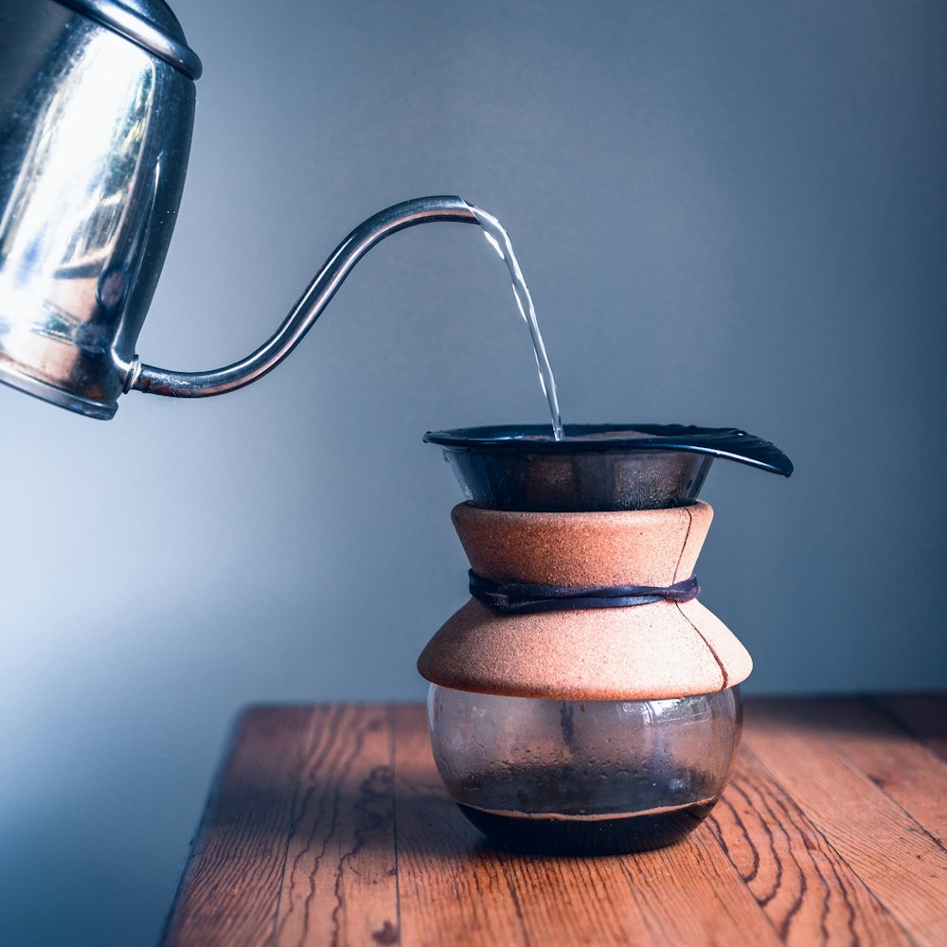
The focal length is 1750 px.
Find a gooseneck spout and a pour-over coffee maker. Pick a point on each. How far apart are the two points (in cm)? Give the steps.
Gooseneck spout: pixel (304, 304), depth: about 67.1 cm
Pour-over coffee maker: pixel (584, 637), depth: about 63.9 cm
Offset across the image: about 16.4 cm
Depth offset = 67.1 - 63.9 = 3.2 cm
Straight-line distance = sqrt(offset across the image^2 + depth offset^2) = sqrt(16.4^2 + 3.2^2) = 16.7 cm
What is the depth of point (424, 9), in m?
0.95
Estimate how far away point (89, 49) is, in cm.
59.3
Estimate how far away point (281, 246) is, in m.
0.95
